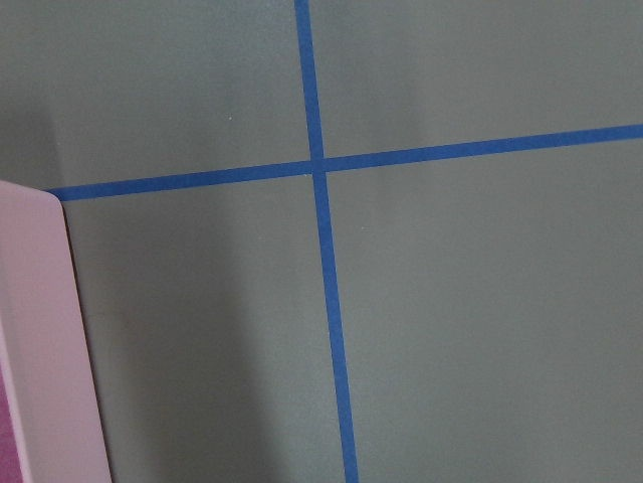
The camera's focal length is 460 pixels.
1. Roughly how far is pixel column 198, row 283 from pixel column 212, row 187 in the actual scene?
~7.1 centimetres
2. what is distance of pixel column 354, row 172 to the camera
I'd estimate 34.4 centimetres.
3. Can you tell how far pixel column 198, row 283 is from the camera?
Pixel column 198, row 283 sits about 34.5 centimetres away.
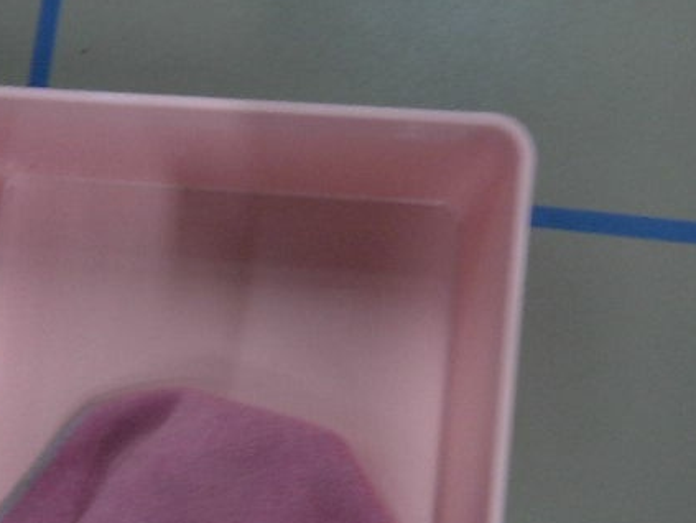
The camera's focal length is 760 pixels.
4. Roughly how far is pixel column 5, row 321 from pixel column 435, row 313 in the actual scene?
~20.6 centimetres
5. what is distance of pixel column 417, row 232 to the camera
I'd estimate 35.9 centimetres.
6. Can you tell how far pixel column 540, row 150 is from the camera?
Pixel column 540, row 150 sits about 36.3 centimetres away.
